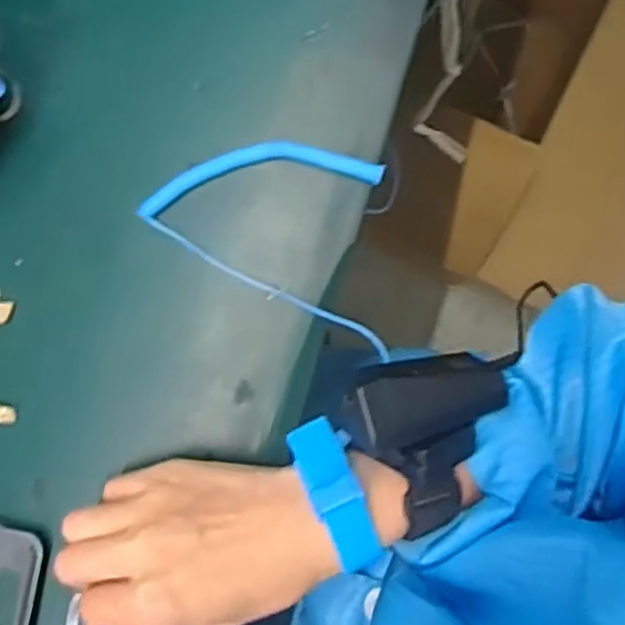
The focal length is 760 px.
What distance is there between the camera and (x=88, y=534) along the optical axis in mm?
356

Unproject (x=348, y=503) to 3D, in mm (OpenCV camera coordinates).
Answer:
(16, 82, 337)

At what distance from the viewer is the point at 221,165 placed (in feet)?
1.26

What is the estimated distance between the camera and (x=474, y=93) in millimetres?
1086

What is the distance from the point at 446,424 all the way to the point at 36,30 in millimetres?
292

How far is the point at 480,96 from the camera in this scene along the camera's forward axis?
42.68 inches

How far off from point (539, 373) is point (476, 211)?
1.728 feet

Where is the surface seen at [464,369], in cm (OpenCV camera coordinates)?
(6.7, 2.4, 33.8)

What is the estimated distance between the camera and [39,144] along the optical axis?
400 millimetres

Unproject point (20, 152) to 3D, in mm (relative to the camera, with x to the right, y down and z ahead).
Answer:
(-156, -86, 400)

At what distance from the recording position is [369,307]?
41.95 inches

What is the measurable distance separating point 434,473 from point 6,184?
26.4 cm

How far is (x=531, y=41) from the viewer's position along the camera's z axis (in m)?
1.06

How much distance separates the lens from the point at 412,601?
341mm

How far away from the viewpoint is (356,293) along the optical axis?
105.1cm
